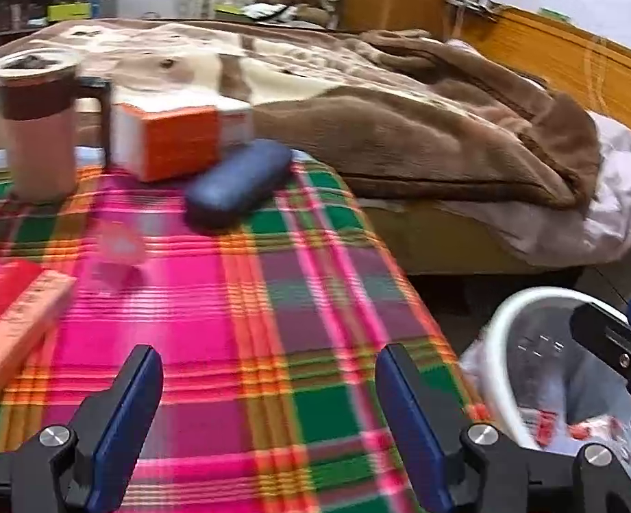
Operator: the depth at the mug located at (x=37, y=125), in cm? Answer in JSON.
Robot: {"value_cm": 28.7}
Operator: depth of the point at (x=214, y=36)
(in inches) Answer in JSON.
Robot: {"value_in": 54.4}
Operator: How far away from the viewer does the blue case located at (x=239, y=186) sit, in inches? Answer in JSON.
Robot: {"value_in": 14.6}
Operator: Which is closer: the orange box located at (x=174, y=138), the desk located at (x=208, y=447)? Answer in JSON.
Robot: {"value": "desk"}
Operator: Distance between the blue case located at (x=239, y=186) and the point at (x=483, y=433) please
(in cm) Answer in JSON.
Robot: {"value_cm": 32.8}
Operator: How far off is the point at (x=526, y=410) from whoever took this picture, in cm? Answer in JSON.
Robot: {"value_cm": 31.6}
